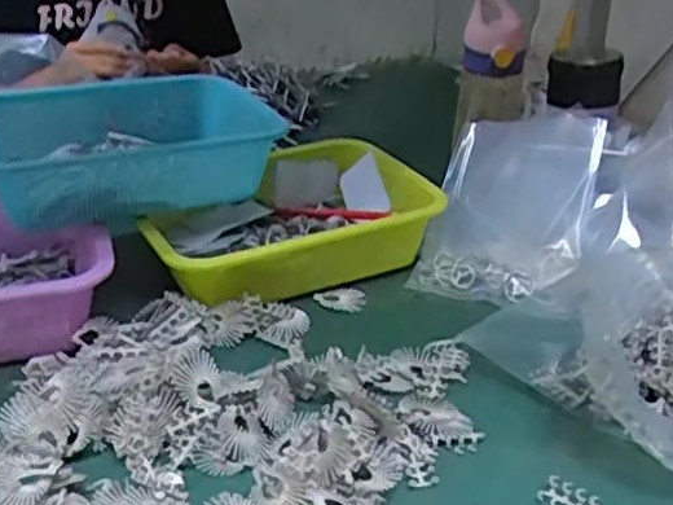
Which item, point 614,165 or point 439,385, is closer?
point 439,385

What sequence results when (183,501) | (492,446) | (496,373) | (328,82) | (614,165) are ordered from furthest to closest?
(328,82), (614,165), (496,373), (492,446), (183,501)

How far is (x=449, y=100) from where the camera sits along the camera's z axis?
1.171 meters

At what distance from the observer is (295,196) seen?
0.831m

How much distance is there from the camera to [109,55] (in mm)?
1098

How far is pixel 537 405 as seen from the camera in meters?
0.590

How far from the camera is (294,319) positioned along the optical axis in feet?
2.229

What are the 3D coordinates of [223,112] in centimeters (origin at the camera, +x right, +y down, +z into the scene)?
(-10.9, -13.5, 77.5)

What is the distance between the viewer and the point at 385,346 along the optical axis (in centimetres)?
66.9

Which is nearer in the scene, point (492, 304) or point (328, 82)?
point (492, 304)

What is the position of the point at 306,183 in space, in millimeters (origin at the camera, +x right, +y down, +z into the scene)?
(-31, -71, 825)

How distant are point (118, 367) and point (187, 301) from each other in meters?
0.091

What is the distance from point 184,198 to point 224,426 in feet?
0.837

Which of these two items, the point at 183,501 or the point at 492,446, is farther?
the point at 492,446

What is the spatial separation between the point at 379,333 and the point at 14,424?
294 millimetres

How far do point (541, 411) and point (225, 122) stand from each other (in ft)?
1.282

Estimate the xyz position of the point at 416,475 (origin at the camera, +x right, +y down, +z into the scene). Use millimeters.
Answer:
(51, 143, 519)

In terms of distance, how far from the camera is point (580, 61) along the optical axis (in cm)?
74.7

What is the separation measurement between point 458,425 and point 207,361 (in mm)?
181

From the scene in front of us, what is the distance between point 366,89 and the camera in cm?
130.4

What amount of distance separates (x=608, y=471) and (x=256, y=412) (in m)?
0.233

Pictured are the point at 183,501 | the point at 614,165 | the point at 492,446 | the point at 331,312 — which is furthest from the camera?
the point at 614,165

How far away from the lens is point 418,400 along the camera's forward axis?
22.98 inches
